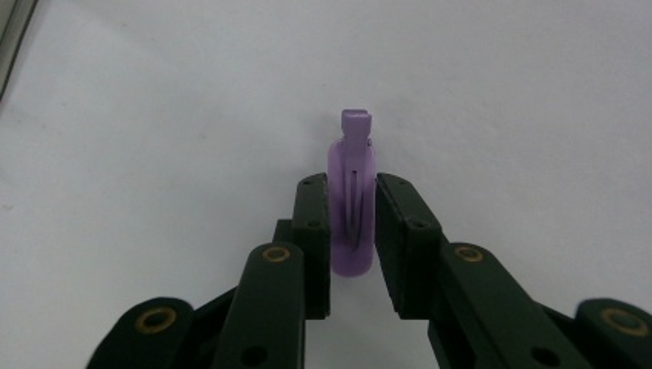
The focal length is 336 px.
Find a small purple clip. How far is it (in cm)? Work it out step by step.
Location: (354, 165)
Endpoints: (350, 110), (350, 276)
Span in pixels = 276 - 110 = 166 px
Physical span ~ 4.6 cm
Depth = focal length * physical span / span in pixels = 336 * 4.6 / 166 = 9.3 cm
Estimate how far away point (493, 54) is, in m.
0.11
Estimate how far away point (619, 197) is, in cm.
11.5
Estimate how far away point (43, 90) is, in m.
0.12
